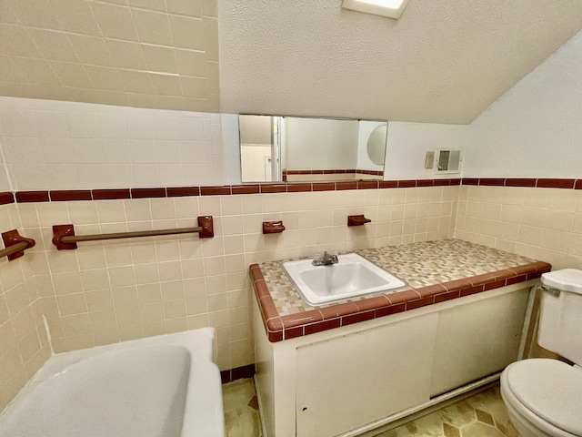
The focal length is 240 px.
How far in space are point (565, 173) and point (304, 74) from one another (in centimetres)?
146

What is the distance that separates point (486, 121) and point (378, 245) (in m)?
1.08

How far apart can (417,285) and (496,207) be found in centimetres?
97

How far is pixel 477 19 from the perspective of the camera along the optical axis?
94 cm

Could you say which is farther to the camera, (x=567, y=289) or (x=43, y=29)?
(x=567, y=289)

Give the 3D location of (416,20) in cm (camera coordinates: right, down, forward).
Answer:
(48, -76, 90)

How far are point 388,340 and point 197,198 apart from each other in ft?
3.70

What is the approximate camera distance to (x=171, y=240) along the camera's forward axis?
1207 mm

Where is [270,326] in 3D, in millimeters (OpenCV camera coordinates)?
(-73, 385, 840)

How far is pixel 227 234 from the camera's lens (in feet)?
4.21

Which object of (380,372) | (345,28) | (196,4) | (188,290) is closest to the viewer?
(196,4)

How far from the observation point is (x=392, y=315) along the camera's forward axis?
1.01 m

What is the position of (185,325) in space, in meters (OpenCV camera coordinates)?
(-0.59, 0.60, 1.31)

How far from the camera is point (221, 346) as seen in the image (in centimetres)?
140

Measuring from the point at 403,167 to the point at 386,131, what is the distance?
0.27m

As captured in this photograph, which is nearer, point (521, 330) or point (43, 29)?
point (43, 29)

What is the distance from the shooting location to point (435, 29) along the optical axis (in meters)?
0.94

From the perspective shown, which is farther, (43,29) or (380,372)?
(380,372)

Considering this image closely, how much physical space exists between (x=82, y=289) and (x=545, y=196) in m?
2.48

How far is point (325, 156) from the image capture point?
147 centimetres

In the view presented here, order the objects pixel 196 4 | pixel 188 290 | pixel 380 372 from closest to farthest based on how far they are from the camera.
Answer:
pixel 196 4 < pixel 380 372 < pixel 188 290

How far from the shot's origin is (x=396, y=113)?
141 centimetres

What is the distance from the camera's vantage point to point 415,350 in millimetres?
1111
